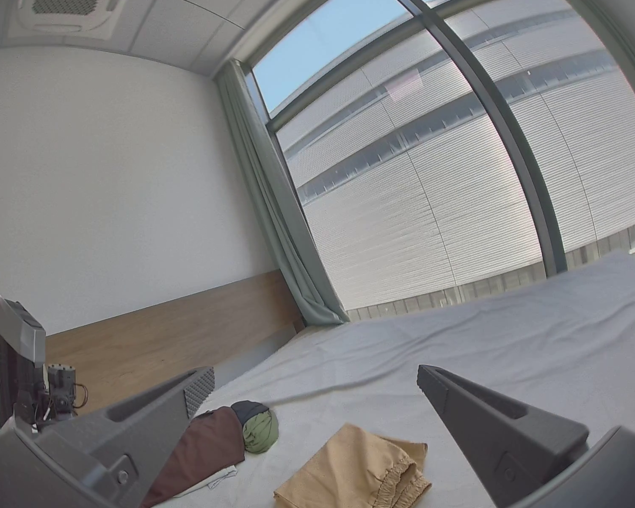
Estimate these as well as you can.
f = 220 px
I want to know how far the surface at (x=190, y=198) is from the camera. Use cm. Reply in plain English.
The distance from the camera to the surface at (x=190, y=198) is 124.4 cm.
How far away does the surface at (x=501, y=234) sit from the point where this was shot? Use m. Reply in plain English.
Relative to the camera, the surface at (x=501, y=234) sits at a depth of 0.953 m.
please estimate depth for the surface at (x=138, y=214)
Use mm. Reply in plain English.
From where the picture was taken, the surface at (x=138, y=214) is about 962 mm away.
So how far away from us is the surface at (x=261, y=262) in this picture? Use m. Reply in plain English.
Relative to the camera, the surface at (x=261, y=262) sits at a depth of 1.525 m.
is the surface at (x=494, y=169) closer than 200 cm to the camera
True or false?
True.
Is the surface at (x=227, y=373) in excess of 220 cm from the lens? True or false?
False.
